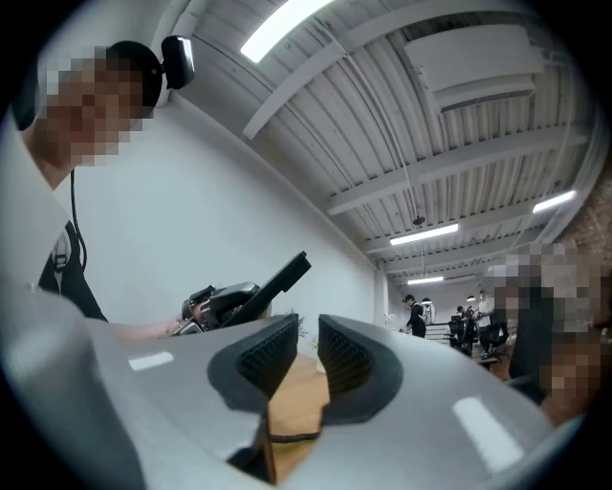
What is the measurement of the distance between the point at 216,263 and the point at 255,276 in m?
0.41

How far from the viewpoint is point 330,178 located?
216.2 cm

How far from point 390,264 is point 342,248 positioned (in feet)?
7.43

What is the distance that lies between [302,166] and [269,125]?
29.14 inches

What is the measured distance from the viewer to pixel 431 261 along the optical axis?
3346mm

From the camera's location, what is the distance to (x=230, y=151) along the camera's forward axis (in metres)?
1.38

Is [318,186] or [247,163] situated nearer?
[247,163]

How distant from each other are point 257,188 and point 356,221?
2.14m

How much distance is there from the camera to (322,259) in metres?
2.25

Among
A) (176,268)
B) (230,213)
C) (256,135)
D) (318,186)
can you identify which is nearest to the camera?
(176,268)

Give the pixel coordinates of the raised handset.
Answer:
(288, 271)

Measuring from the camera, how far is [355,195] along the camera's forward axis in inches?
82.58

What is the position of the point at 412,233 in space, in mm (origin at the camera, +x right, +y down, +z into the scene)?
(1714, -174, 2091)

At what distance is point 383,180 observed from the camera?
1.83 meters

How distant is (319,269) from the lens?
2.17 metres

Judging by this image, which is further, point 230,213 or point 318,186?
point 318,186

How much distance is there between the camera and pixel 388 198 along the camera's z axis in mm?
2261

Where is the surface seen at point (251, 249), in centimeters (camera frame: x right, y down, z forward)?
(-58.0, 5.9, 142.2)
